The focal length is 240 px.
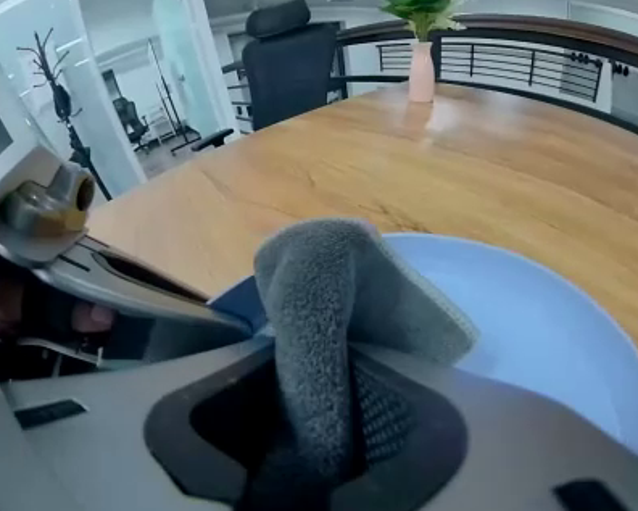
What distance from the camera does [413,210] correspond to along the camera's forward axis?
0.212 m

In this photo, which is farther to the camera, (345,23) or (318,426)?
(345,23)

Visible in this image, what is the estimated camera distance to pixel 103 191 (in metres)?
1.780

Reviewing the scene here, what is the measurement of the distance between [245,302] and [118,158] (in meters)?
2.650

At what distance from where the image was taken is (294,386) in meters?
0.088

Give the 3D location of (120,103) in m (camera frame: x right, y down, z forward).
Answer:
(-3.375, -2.420, 2.877)

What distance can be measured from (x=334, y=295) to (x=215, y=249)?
0.539 ft

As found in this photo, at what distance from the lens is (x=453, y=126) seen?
33.8 centimetres

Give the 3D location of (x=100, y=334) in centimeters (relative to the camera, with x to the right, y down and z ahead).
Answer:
(-8.4, 3.4, 7.5)

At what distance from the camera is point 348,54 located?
170.74 inches

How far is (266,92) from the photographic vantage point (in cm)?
102.0

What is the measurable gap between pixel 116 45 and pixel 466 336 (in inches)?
197.67

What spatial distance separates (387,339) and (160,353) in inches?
3.92

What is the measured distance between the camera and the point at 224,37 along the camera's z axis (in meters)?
3.157

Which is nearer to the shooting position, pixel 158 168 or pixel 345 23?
pixel 158 168

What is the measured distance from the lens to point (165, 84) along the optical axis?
2.901 metres

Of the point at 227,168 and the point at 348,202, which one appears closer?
the point at 348,202

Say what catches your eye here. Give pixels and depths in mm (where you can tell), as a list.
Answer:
- plate (542, 342)
- cloth (314, 366): 89 mm
